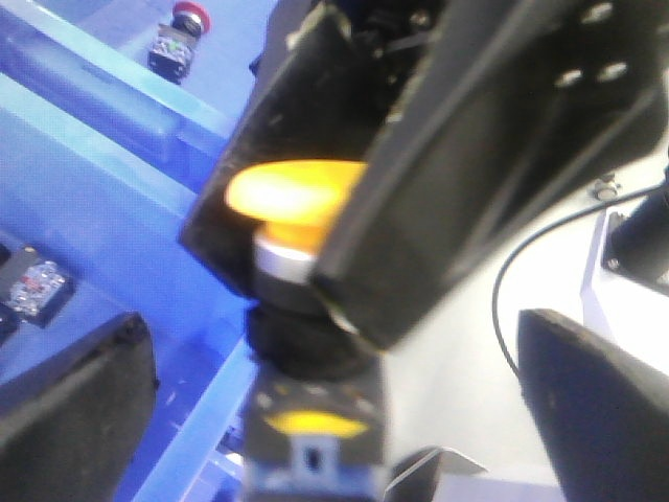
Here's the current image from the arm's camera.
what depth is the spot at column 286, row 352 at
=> 12.3 centimeters.
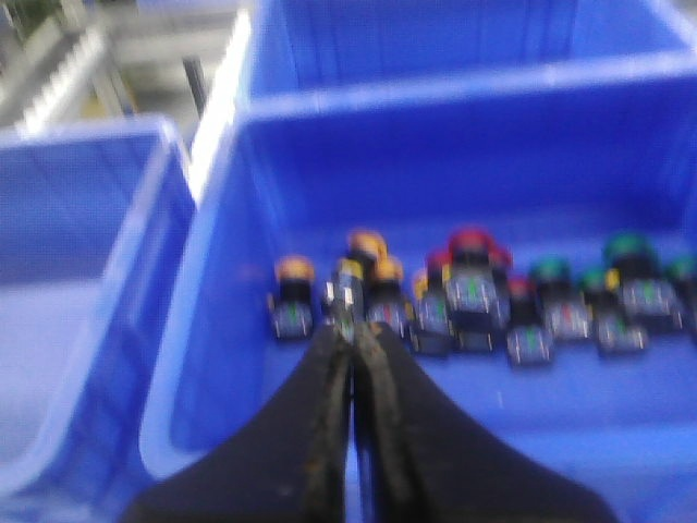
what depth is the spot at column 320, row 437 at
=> 7.2 centimeters.
